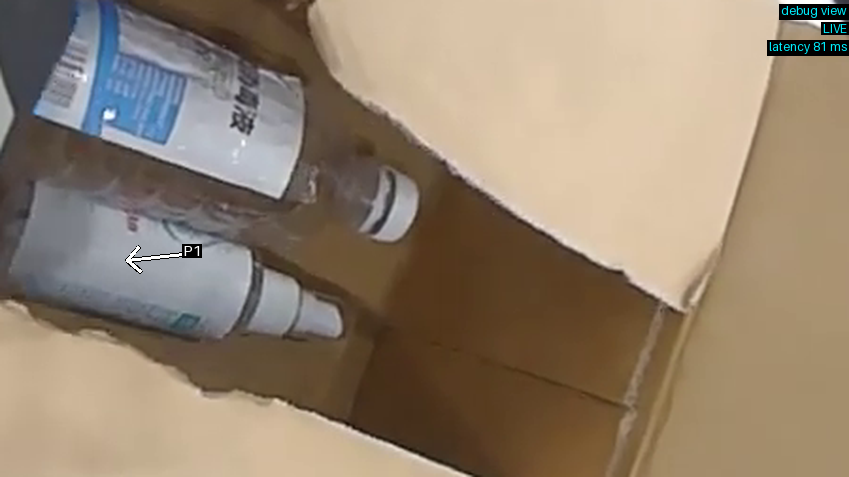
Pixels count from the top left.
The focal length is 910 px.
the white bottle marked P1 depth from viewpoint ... 31.3 centimetres
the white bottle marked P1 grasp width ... 3.8 centimetres
